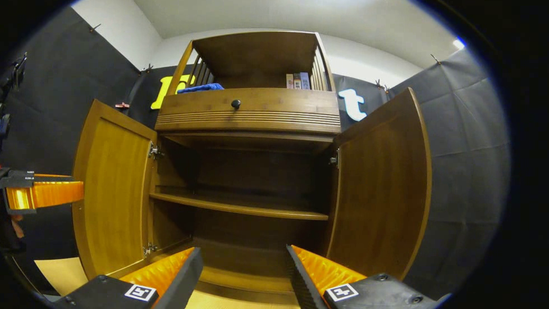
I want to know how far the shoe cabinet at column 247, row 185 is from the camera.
80.0cm.
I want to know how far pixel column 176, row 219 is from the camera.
60.1cm.
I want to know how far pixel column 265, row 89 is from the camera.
50.0cm.
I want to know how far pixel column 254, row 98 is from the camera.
49.0cm.
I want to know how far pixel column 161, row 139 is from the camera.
50.2cm.
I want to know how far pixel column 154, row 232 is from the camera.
44.8cm.
